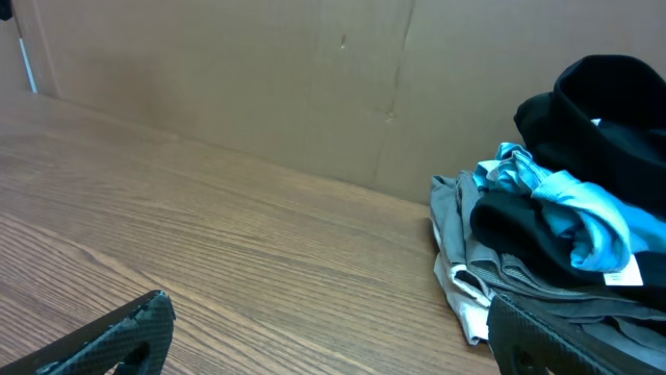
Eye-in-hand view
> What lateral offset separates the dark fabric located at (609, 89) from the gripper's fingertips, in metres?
Right by 0.277 metres
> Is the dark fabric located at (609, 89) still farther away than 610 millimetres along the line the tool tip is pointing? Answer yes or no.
No
